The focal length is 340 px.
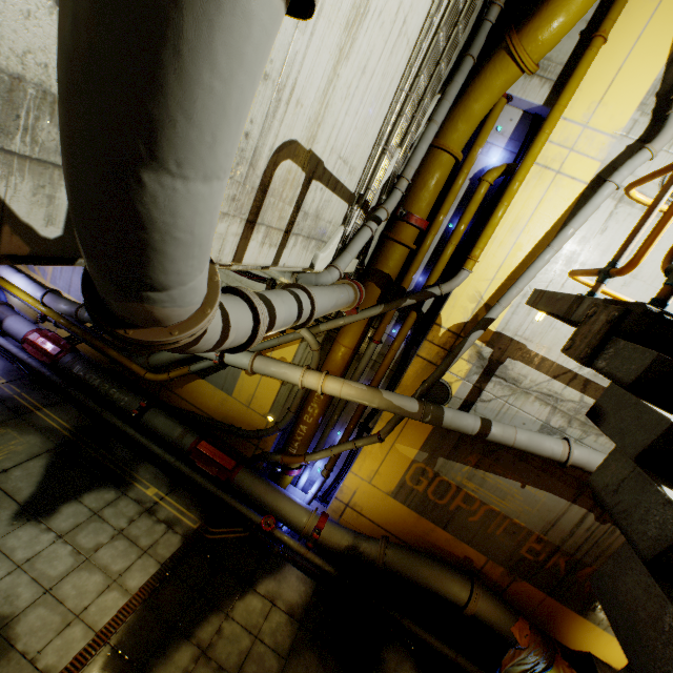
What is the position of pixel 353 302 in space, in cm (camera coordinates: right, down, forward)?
(36, -71, 695)

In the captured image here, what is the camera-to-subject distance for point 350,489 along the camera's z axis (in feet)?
32.8

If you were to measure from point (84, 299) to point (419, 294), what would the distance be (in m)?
7.24

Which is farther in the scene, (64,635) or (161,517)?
(161,517)

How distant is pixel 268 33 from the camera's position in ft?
3.05

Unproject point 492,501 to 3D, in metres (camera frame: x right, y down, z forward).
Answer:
(4.10, 4.32, 8.84)

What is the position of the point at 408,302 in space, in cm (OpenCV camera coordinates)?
(175, -83, 817)

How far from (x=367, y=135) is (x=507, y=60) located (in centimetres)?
415

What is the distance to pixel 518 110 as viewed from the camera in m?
7.58

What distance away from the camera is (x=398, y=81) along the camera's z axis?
4.88 metres

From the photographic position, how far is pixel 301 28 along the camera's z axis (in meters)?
2.63

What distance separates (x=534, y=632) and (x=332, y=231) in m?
10.5

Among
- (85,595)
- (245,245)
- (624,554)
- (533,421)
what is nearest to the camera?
(624,554)

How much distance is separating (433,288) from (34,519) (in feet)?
33.0

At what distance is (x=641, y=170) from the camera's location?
6793 millimetres

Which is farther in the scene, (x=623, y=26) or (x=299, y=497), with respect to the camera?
(x=299, y=497)

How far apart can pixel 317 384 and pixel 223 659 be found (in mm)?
5593

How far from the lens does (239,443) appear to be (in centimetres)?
1088

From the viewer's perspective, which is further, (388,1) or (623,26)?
(623,26)

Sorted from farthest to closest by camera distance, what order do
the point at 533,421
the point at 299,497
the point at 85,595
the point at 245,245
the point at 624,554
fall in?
1. the point at 299,497
2. the point at 533,421
3. the point at 85,595
4. the point at 245,245
5. the point at 624,554

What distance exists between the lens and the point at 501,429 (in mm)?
7344

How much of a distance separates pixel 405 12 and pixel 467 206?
4.52 meters

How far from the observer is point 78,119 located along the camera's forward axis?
916mm
